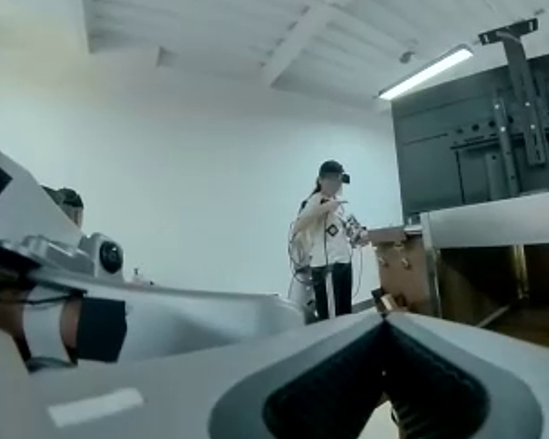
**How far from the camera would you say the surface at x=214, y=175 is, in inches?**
About 100.1in.

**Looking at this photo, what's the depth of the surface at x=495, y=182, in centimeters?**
Somewhere near 75.6cm.

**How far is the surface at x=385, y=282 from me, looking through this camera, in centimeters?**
Somewhere near 69.1cm.

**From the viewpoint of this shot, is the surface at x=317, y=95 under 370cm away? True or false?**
True.

